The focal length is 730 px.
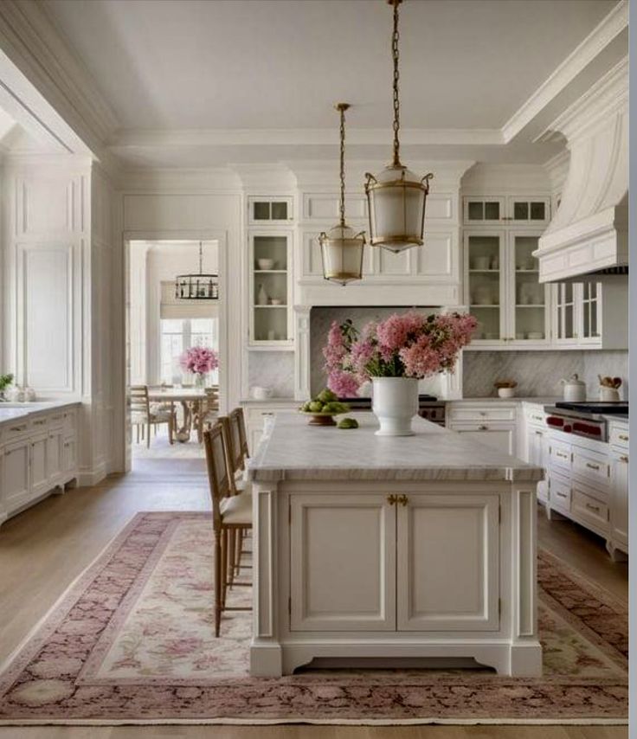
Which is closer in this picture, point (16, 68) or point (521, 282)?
point (16, 68)

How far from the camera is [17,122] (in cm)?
600

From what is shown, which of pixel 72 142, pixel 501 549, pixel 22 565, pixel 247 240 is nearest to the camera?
pixel 501 549

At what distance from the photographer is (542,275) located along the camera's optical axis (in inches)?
233

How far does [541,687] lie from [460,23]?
12.3 feet

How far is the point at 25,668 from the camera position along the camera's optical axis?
288 centimetres

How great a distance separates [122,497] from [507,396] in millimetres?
3724

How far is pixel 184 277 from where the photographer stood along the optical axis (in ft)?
35.7

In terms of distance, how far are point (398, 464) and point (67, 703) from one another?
148 centimetres

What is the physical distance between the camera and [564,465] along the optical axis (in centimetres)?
537

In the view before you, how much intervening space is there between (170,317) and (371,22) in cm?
850

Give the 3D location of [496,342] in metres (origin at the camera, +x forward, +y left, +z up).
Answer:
(7.10, -1.74, 0.27)

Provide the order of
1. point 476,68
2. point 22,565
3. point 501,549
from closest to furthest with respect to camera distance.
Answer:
1. point 501,549
2. point 22,565
3. point 476,68

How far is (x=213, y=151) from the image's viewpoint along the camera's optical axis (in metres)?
6.73

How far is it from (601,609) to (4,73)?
464 cm

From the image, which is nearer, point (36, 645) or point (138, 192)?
point (36, 645)

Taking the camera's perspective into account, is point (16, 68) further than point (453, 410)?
No

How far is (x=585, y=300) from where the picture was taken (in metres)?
6.32

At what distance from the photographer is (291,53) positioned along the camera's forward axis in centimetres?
488

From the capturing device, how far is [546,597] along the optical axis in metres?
3.78

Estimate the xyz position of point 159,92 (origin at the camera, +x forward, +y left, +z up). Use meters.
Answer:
(5.59, 1.22, 2.13)

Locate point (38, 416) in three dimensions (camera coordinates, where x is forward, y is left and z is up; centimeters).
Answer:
(570, 219, -37)

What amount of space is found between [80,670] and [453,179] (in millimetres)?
5527
